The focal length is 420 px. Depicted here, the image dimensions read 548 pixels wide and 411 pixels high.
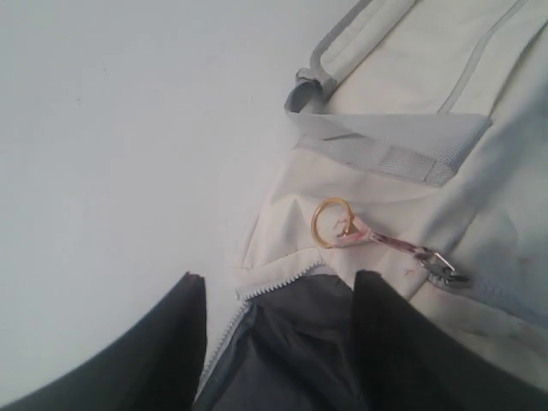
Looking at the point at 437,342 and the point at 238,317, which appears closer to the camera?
the point at 437,342

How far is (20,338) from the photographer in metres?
0.322

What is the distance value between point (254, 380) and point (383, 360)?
0.233 meters

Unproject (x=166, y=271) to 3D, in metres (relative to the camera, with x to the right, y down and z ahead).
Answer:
(-0.087, 0.070, 0.347)

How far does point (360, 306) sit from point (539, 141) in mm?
231

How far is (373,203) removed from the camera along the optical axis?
27.0cm

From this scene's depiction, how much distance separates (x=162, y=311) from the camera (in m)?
0.093

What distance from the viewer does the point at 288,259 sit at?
31.5 cm

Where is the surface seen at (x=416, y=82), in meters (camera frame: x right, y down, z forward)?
(0.117, -0.085, 0.345)

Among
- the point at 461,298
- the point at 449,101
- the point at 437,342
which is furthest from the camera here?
the point at 449,101

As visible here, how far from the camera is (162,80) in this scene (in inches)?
14.79

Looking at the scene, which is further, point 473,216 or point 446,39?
point 446,39

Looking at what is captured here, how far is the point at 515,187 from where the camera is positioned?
10.16 inches

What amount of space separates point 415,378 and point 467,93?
260 millimetres

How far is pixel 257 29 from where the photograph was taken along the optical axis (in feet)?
1.307

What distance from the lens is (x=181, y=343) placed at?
0.091m

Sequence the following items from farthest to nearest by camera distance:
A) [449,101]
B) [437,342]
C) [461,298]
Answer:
1. [449,101]
2. [461,298]
3. [437,342]

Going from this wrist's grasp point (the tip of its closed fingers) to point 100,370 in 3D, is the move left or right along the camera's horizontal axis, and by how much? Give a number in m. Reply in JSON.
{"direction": "left", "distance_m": 0.030}

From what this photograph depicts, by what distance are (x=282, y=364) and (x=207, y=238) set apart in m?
0.116

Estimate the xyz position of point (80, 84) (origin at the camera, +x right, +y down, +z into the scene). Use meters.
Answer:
(-0.164, -0.088, 0.364)

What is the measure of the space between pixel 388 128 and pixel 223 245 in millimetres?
167

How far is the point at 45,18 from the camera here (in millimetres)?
369

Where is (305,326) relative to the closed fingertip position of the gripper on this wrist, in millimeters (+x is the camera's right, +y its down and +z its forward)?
(23, 72, 195)

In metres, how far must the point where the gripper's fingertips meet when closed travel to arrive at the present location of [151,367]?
0.053

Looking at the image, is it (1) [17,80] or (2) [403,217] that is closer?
(2) [403,217]

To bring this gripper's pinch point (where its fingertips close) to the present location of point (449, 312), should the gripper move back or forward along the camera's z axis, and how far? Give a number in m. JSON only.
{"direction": "forward", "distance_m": 0.091}

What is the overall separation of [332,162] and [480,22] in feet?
0.567
